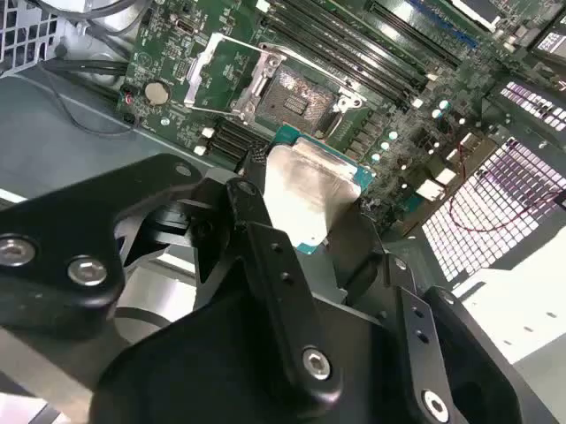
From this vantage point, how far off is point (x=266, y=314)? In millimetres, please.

approximately 69 mm

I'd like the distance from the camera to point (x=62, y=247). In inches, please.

approximately 2.4 in

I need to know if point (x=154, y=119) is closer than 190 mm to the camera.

nope

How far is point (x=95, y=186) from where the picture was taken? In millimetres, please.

approximately 79 mm

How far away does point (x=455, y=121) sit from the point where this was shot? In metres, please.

approximately 0.319 m

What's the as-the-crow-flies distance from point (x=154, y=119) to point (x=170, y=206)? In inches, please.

approximately 10.2 in

